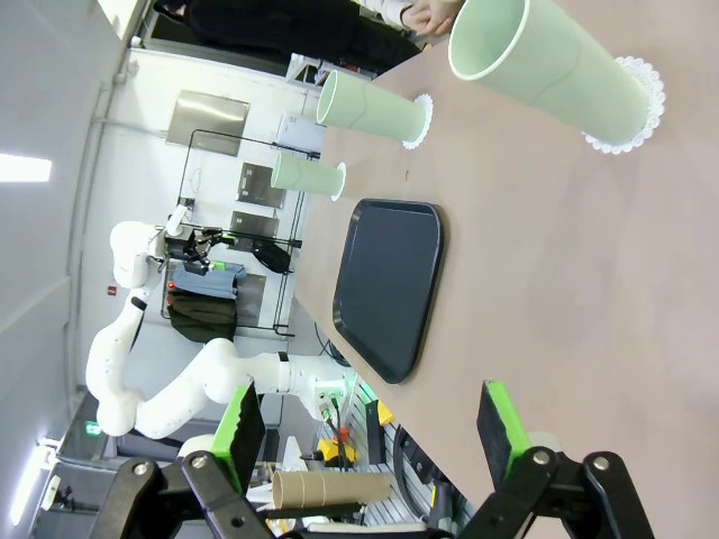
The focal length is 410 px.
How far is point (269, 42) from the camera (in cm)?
207.0
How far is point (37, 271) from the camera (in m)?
2.650
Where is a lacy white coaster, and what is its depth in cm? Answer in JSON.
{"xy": [640, 70], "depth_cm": 25.9}
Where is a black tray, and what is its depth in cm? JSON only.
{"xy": [393, 247], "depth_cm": 64.9}
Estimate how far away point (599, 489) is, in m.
0.079
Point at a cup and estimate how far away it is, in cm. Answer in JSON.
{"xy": [520, 47], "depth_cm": 19.8}
